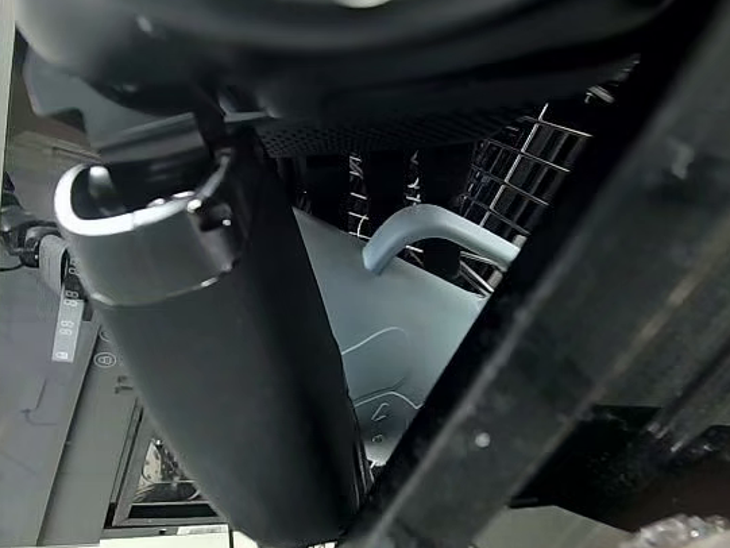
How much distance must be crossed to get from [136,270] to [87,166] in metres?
0.018

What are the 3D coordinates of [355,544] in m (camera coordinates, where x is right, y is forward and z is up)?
(-0.002, 0.071, -0.047)

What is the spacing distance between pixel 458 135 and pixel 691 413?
65 millimetres

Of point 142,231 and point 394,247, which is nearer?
point 142,231

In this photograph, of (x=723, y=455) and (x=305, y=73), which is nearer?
(x=305, y=73)

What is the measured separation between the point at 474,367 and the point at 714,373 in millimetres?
41

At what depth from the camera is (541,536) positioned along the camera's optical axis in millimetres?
78

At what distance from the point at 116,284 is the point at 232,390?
0.025 metres

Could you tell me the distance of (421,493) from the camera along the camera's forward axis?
63 millimetres

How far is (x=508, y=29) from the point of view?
0.049 metres

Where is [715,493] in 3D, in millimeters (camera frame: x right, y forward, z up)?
(68, 82, -42)

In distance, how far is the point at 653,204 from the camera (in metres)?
0.047

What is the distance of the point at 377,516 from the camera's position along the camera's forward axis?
6.7cm

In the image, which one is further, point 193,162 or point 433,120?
point 433,120

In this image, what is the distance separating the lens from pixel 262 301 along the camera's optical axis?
6.2cm

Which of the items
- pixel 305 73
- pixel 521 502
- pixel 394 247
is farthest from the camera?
pixel 394 247

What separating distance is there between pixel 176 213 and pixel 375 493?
55 mm

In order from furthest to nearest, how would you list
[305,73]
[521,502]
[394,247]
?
1. [394,247]
2. [521,502]
3. [305,73]

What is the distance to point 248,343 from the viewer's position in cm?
6.3

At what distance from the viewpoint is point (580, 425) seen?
0.065 metres

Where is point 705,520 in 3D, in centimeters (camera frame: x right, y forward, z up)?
(6.7, 8.3, -4.8)

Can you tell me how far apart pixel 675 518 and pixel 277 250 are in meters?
0.095

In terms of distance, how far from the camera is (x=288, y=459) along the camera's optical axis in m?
0.074
